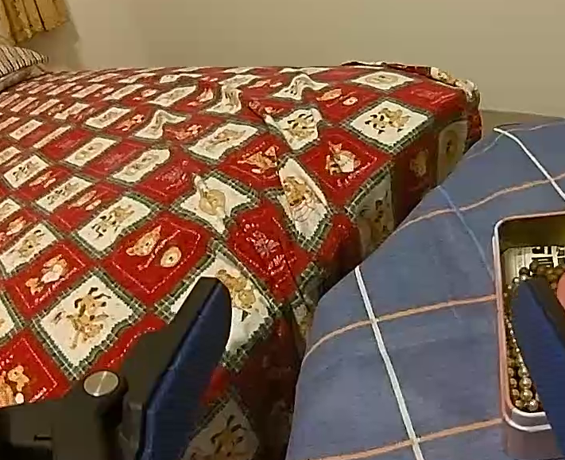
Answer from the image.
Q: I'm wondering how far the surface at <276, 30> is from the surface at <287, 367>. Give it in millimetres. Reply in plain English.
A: Estimated: 1694 mm.
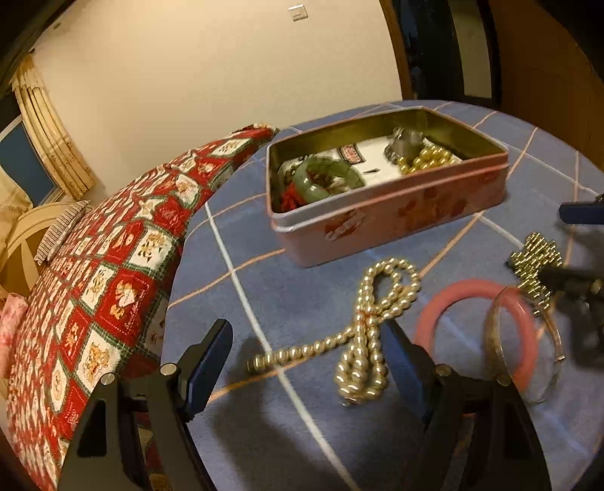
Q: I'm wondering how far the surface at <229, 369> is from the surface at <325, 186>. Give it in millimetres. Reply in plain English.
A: Estimated: 175 mm.
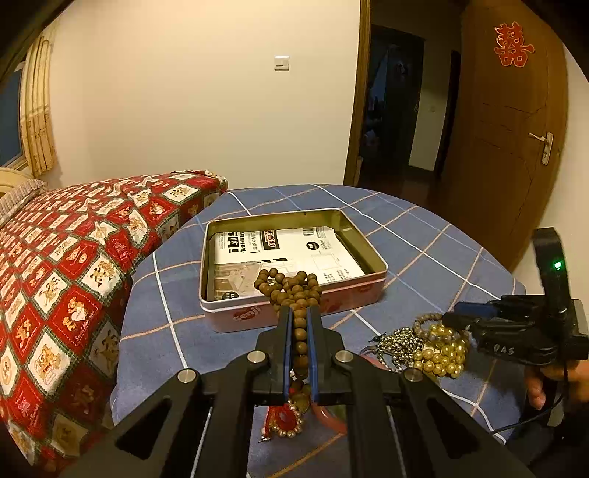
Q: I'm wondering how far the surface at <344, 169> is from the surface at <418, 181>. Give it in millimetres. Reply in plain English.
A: Estimated: 2072 mm.
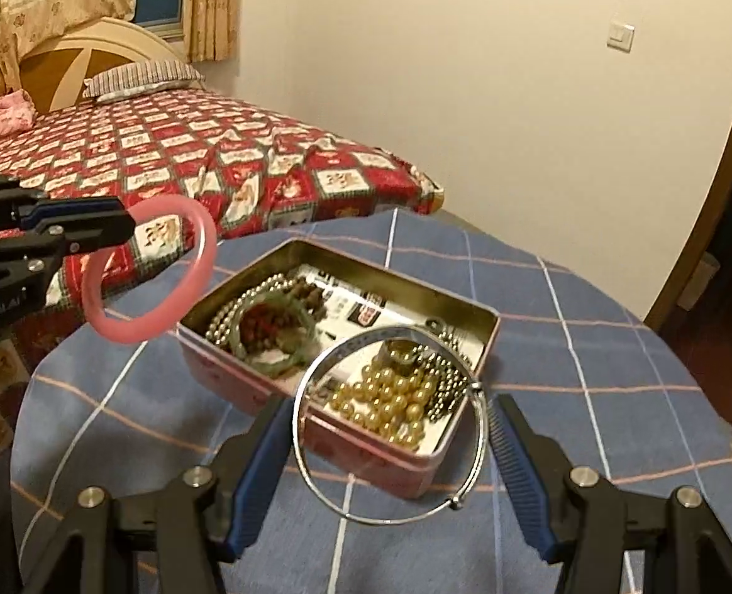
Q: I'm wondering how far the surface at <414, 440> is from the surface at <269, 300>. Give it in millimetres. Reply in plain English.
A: Estimated: 149 mm.
